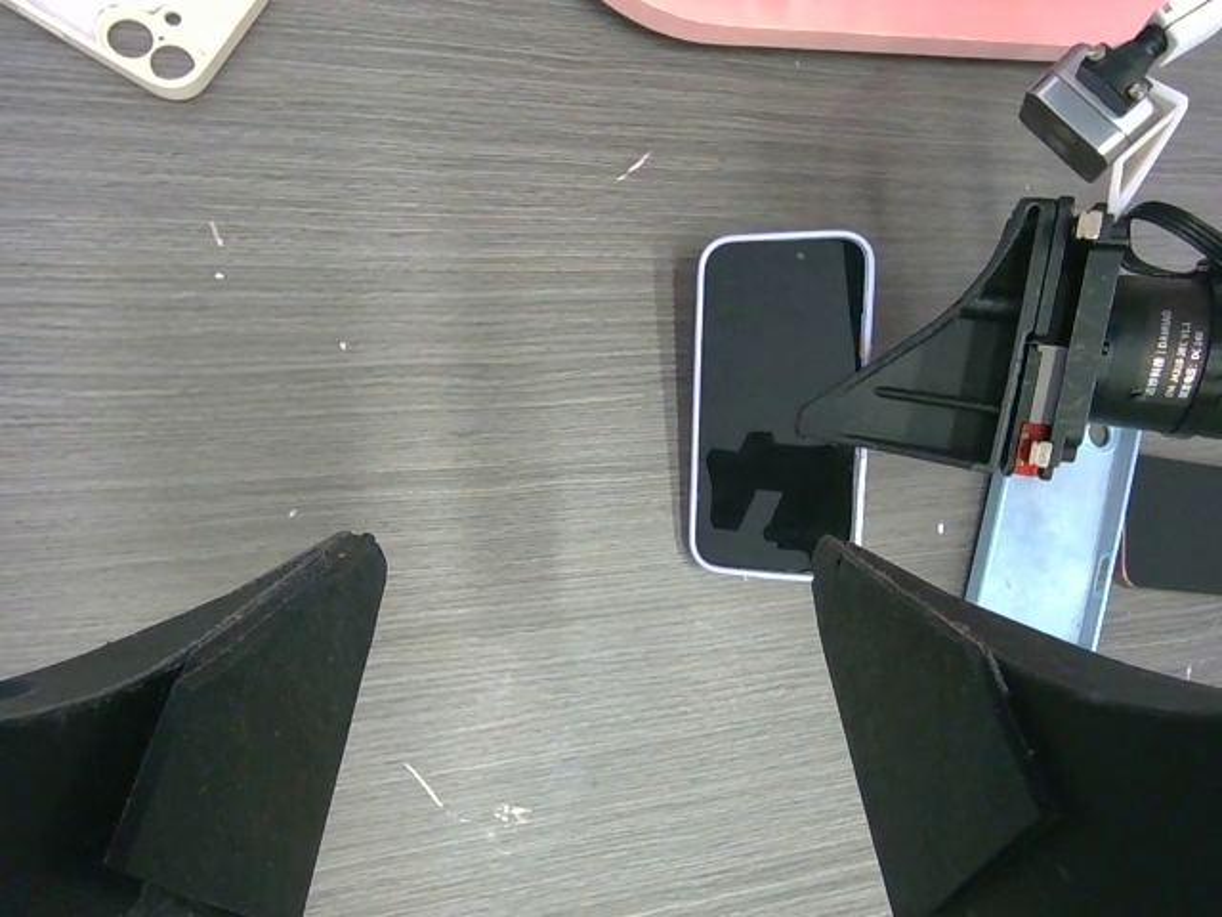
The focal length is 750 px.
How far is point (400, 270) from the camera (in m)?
0.324
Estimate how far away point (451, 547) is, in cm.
32.1
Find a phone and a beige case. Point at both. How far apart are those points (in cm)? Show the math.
Phone: at (783, 297), depth: about 35.9 cm
Beige case: at (201, 29), depth: about 30.7 cm
Difference in the image plane: about 27.1 cm
Depth difference = 35.9 - 30.7 = 5.2 cm
Distance = sqrt(difference in the image plane^2 + depth difference^2) = sqrt(27.1^2 + 5.2^2) = 27.6 cm
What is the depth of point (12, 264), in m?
0.285
